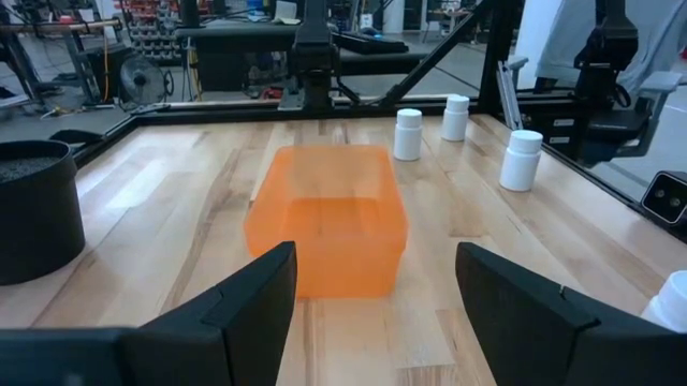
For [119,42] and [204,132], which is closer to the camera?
[204,132]

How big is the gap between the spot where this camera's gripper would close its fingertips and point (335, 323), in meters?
0.184

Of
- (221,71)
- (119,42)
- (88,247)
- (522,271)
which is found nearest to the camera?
(522,271)

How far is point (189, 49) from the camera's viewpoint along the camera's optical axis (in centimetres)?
101.7

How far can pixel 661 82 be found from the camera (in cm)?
96.7

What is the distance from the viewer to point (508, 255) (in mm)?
345

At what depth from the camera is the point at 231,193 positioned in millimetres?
458

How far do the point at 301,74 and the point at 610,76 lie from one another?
0.661 meters

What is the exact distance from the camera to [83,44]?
10.329 feet

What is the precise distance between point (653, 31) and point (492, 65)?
1.981ft

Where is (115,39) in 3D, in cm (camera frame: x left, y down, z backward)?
(220.8, -150.9, -328.3)

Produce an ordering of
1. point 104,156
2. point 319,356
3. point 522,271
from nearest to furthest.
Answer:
point 522,271 < point 319,356 < point 104,156

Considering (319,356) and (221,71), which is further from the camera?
(221,71)

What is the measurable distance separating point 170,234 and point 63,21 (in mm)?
3844

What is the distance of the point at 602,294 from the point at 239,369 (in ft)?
1.124

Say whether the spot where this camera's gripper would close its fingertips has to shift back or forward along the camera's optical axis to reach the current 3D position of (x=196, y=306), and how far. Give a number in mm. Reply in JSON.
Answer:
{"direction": "back", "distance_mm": 44}

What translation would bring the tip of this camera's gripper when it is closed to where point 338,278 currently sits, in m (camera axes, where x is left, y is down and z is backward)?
(0.017, 0.047, -0.174)

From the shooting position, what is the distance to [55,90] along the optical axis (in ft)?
11.120

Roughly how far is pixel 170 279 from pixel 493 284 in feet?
1.029

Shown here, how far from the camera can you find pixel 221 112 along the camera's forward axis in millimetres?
721

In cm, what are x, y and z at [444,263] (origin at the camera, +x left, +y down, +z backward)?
(-9.5, 6.4, -33.5)

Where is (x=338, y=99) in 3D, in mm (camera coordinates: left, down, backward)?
(17, -217, -770)

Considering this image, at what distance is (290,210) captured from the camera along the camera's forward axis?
0.415 meters

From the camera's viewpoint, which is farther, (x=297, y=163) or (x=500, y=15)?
(x=500, y=15)

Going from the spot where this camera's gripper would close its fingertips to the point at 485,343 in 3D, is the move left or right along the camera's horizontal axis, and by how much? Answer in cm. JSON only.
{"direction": "right", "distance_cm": 2.5}

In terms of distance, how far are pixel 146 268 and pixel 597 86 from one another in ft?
2.990

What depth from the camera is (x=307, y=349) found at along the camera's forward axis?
0.253 meters
